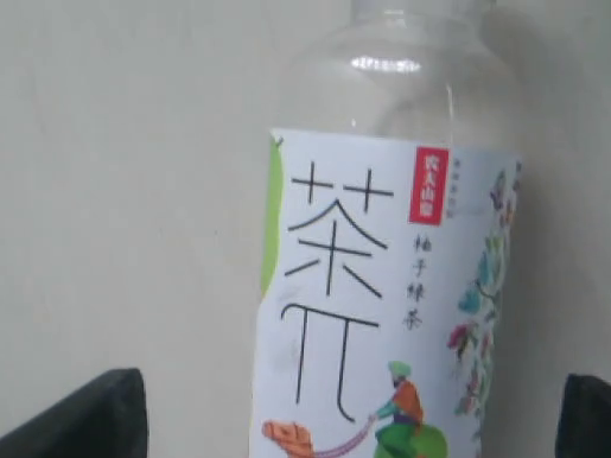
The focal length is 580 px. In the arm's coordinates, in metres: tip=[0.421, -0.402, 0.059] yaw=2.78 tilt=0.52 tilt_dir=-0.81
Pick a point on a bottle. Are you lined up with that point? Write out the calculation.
Bottle: at (380, 357)
Going straight down, the gripper lands at: (393, 388)
Offset right in the image ~ -0.002 m
Offset up in the image ~ 0.007 m
Image right, in the arm's axes = (cos(yaw), sin(yaw)) = (cos(2.78), sin(2.78)) = (-0.935, 0.354)
Image up, in the arm's axes = (-sin(yaw), cos(yaw)) = (-0.354, -0.935)
Move = offset right * image right + offset up * image up = -0.002 * (-0.935, 0.354) + 0.007 * (-0.354, -0.935) = (-0.001, -0.007) m
Target = tip + move = (0.421, -0.402) + (-0.001, -0.007) = (0.420, -0.409) m
Distance to move = sqrt((-0.001)**2 + (-0.007)**2) = 0.007 m
Lined up (within 0.02 m)? 0.007 < 0.02, so yes
